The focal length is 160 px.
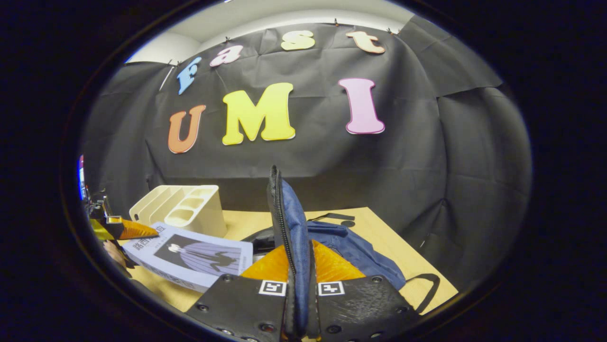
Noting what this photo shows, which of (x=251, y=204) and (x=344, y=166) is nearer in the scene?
(x=344, y=166)

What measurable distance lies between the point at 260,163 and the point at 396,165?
56.6cm

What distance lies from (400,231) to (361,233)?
319mm

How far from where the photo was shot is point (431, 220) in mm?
556

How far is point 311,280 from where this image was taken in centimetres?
7.6

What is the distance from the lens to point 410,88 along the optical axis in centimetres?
44.7

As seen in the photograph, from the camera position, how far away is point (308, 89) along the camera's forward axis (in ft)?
1.798

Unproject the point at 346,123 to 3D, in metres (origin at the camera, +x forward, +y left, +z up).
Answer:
(0.538, -0.175, 0.269)

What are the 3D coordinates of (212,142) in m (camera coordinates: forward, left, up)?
(0.647, 0.429, 0.234)

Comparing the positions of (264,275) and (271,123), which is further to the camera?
(271,123)

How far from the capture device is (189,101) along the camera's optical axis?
629 mm

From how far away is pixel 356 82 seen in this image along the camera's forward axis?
48.5 centimetres

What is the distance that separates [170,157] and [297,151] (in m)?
0.791

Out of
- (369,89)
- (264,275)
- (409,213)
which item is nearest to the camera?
(264,275)

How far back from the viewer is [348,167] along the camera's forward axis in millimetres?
591

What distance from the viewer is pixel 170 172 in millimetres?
691

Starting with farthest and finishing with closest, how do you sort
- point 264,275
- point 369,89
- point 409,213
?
point 409,213 → point 369,89 → point 264,275

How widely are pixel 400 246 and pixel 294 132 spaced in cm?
59.4

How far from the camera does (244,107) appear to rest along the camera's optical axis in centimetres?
60.3

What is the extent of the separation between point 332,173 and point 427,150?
455mm

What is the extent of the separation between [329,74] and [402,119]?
0.385 metres

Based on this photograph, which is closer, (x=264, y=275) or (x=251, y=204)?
(x=264, y=275)

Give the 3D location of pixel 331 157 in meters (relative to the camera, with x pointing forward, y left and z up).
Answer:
(0.581, -0.118, 0.121)
